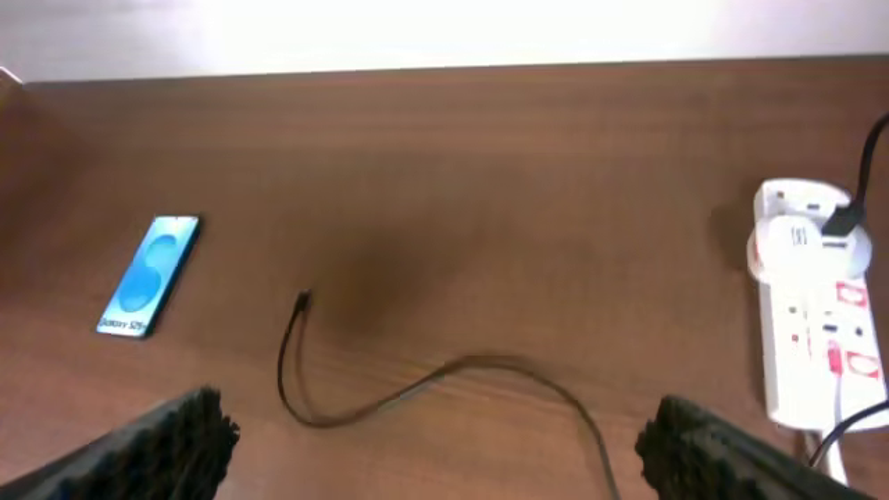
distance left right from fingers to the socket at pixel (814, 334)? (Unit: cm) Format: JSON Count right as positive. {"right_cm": 27.6}
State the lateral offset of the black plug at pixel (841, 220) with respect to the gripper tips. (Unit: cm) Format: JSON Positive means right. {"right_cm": 28.6}
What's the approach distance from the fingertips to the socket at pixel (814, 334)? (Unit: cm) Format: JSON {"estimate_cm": 20.5}
